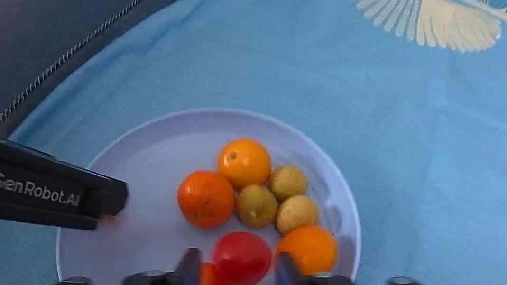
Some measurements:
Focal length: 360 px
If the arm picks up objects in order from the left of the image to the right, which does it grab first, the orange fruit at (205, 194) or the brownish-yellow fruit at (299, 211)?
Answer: The orange fruit
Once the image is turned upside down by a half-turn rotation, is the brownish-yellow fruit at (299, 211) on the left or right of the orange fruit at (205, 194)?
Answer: Left
